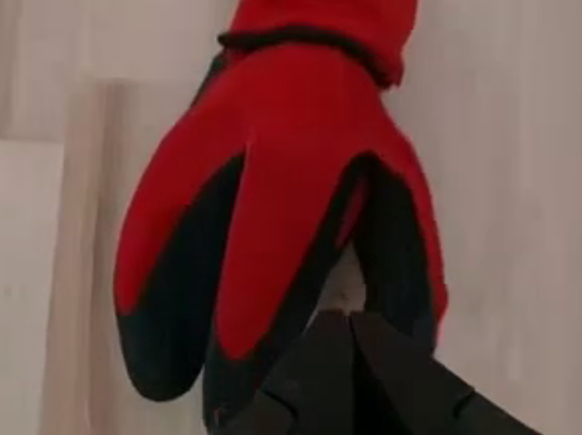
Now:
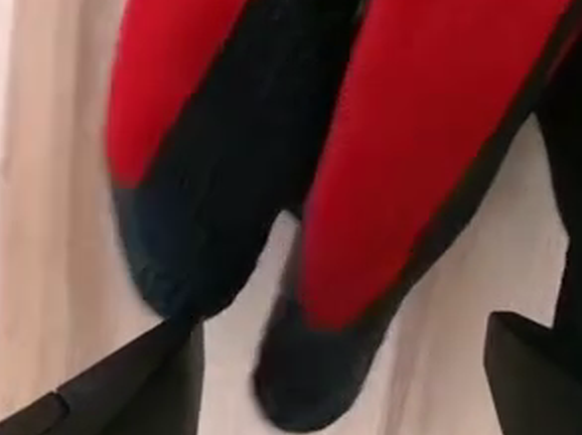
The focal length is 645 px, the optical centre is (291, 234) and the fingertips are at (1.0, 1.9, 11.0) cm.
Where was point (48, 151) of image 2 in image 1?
[77, 311]
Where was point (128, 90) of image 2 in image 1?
[126, 257]
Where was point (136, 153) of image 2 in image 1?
[131, 292]
